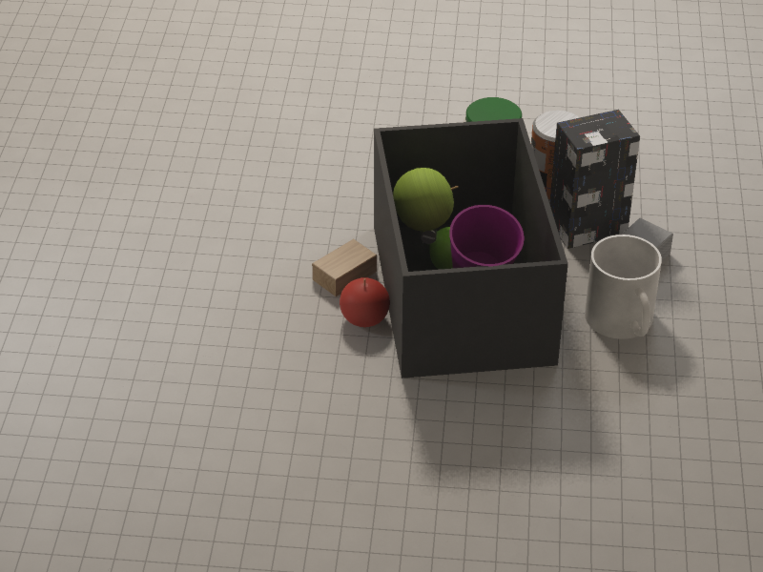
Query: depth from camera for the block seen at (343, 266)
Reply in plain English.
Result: It's 7.4 feet away.
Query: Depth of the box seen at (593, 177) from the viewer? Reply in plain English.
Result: Its depth is about 7.4 feet.
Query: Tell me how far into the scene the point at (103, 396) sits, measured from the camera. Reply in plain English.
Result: Roughly 6.9 feet from the viewpoint.
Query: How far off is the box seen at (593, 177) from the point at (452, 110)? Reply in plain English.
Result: Roughly 1.2 feet.
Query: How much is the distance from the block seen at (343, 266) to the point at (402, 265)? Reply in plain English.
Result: About 0.7 feet apart.
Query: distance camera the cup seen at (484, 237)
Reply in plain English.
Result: 7.0 feet.
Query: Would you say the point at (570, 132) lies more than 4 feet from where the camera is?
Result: yes
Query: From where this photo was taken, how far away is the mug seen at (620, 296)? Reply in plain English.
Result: Around 7.1 feet.
